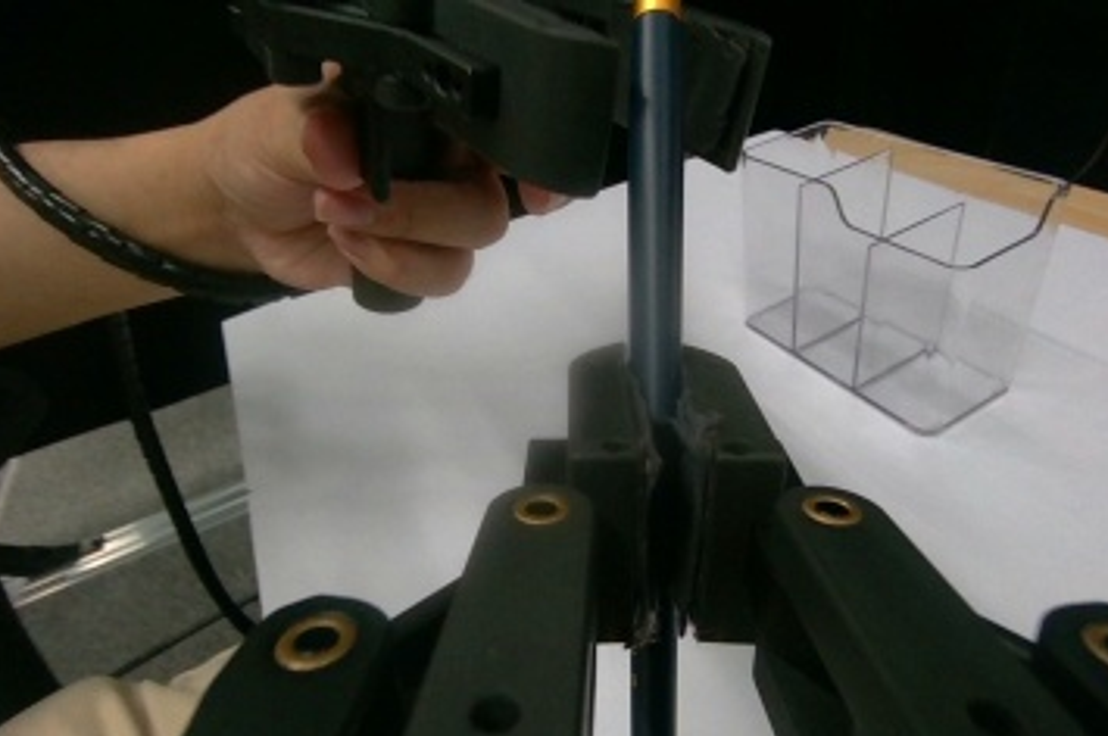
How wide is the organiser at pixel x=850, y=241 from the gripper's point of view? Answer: roughly 0.130 m
